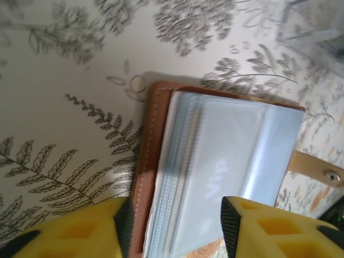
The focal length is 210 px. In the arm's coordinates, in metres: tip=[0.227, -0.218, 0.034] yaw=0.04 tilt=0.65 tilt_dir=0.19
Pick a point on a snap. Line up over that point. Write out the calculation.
Snap: at (332, 176)
Where the gripper would land: (160, 190)
Gap right in the picture ≈ 0.159 m
Gap up in the picture ≈ -0.041 m (measured in the arm's xy plane; from this camera angle, the point appears above the landing spot)
Picture right, in the arm's axes = (cos(yaw), sin(yaw)) = (cos(0.04), sin(0.04)) = (0.999, 0.040)
Picture up, in the arm's axes = (-sin(yaw), cos(yaw)) = (-0.040, 0.999)
Move = gap right × picture right + gap up × picture up = 0.159 × (0.999, 0.040) + (-0.041) × (-0.040, 0.999) = (0.160, -0.035) m
New position = tip + move = (0.227, -0.218) + (0.160, -0.035) = (0.387, -0.253) m
Length of the move = √(0.160² + (-0.035)²) = 0.164 m
Lined up already (within 0.02 m)? 0.164 ≥ 0.02, so no
